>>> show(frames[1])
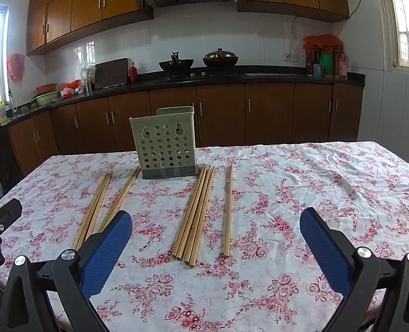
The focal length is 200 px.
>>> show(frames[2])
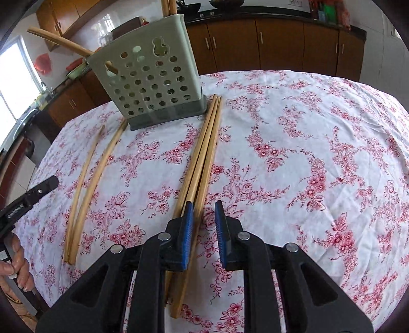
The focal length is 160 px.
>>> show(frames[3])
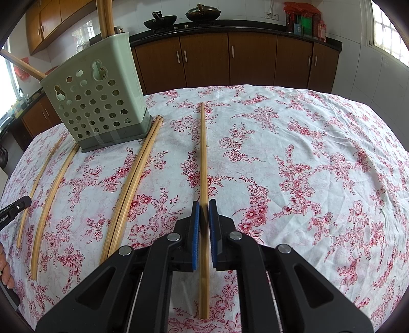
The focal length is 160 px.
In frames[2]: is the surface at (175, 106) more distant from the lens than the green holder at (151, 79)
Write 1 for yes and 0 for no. 1
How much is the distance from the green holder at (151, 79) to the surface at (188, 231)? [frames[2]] 18 cm
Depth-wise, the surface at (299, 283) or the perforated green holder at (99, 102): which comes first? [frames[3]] the surface at (299, 283)
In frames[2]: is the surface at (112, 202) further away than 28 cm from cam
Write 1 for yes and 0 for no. 0
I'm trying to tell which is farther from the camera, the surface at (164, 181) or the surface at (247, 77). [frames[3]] Looks like the surface at (247, 77).
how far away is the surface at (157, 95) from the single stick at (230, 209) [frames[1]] That's roughly 141 cm.
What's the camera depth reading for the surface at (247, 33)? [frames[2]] The surface at (247, 33) sits about 88 cm away.
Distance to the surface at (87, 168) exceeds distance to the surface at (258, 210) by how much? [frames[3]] The gap is 5 cm.
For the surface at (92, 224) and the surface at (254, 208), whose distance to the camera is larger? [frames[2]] It's the surface at (92, 224).
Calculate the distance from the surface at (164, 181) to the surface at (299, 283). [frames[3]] Around 14 cm.
